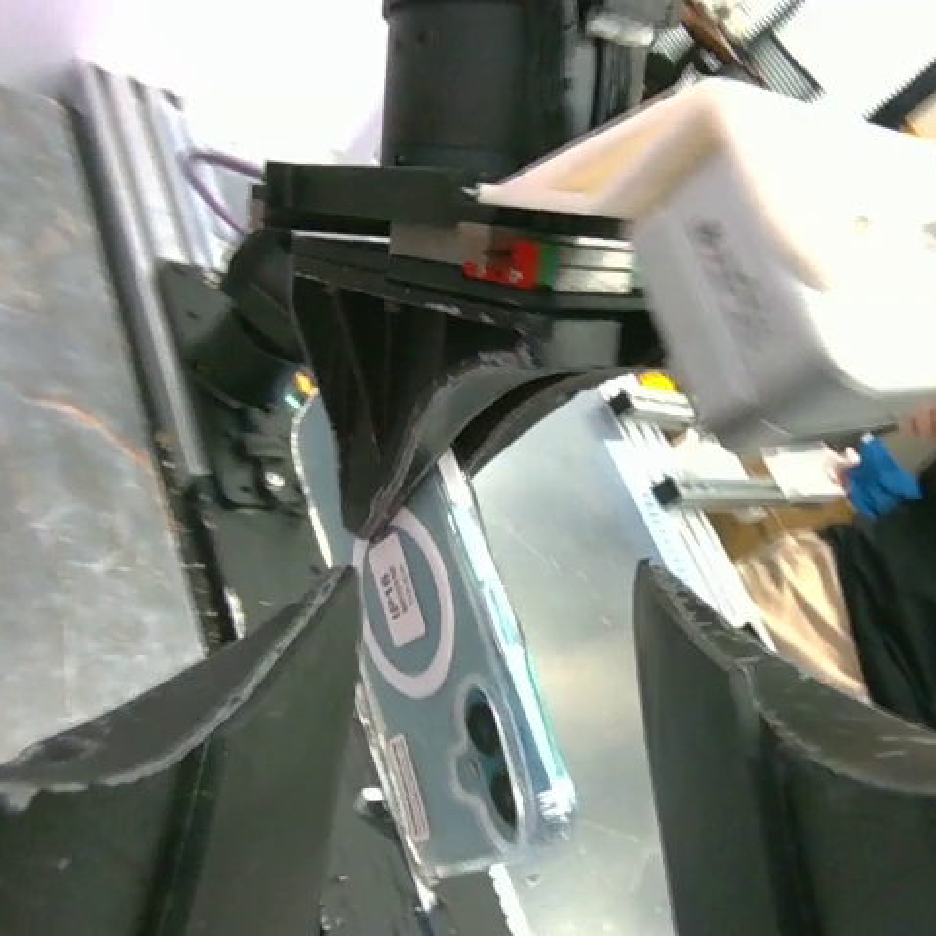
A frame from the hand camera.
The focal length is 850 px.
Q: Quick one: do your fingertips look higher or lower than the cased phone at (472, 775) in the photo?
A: higher
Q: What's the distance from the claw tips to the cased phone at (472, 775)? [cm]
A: roughly 9.4 centimetres
